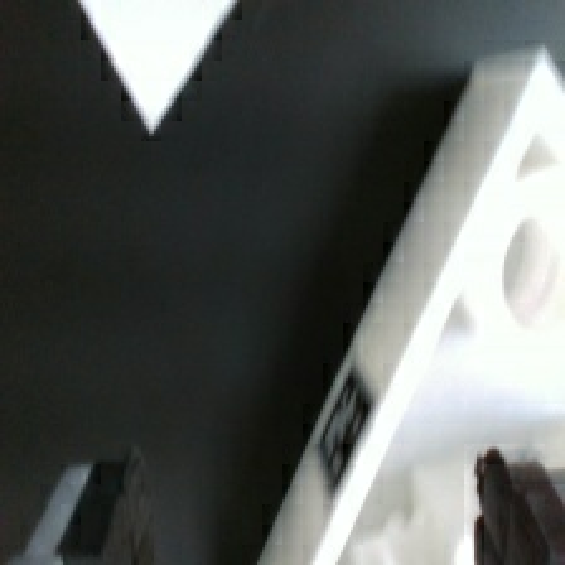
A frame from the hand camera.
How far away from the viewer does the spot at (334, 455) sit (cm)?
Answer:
12.5 centimeters.
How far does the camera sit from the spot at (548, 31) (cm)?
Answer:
13.8 centimeters.
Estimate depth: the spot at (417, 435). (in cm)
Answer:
14.3 centimeters.
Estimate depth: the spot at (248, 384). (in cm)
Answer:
13.9 centimeters.
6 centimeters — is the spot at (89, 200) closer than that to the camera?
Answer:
No.
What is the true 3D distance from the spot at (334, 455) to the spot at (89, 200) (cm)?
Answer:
9.0 centimeters.
